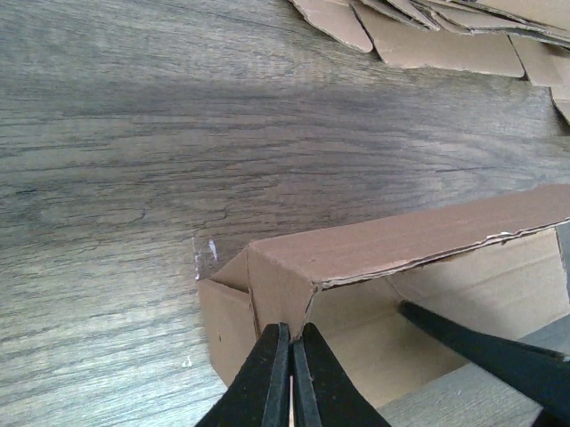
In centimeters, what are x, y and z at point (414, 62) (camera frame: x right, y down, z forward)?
(9.2, -11.3, 25.3)

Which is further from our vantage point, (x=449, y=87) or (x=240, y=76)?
(x=449, y=87)

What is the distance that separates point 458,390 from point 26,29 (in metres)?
0.366

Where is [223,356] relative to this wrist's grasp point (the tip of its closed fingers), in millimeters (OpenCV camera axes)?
(-32, 33, 72)

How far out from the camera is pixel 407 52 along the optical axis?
0.254m

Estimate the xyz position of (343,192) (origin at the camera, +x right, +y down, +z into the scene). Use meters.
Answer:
(0.038, -0.017, 0.242)

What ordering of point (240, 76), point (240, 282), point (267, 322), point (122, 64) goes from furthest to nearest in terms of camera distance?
1. point (240, 76)
2. point (122, 64)
3. point (240, 282)
4. point (267, 322)

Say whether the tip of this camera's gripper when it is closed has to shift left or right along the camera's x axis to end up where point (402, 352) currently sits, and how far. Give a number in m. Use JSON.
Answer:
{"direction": "right", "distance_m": 0.046}

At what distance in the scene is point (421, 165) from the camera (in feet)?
0.901

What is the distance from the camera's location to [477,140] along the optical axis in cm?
30.5

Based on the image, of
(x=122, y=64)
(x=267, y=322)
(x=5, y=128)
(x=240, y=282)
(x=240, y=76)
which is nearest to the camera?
(x=267, y=322)

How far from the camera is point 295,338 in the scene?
8.8 centimetres

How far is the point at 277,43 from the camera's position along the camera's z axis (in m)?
0.228

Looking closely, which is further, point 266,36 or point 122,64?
point 266,36

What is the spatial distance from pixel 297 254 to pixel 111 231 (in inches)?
4.81

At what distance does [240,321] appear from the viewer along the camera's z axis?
0.132 m

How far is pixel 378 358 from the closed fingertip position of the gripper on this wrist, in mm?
61

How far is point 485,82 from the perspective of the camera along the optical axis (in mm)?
315

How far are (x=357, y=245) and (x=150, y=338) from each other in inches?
5.20

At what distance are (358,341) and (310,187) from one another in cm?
11.7

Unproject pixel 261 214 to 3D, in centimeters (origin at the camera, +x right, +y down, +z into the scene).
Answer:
(-1.7, -0.1, 21.5)

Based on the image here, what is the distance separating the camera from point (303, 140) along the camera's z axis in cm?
23.1

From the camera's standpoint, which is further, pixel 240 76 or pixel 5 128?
pixel 240 76

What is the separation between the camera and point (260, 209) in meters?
0.215

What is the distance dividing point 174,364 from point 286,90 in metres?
0.178

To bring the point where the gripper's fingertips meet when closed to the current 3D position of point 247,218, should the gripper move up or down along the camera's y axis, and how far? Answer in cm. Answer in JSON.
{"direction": "up", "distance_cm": 3.4}

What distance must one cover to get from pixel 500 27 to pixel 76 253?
0.315 metres
